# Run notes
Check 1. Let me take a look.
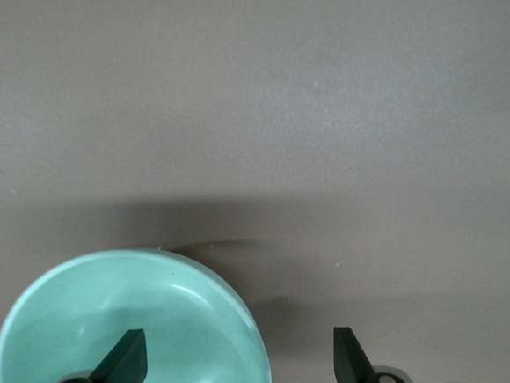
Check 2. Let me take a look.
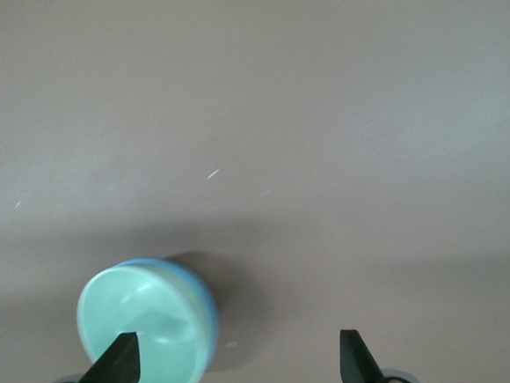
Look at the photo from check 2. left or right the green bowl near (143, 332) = Left.
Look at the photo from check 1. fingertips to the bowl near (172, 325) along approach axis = 4.1 centimeters.
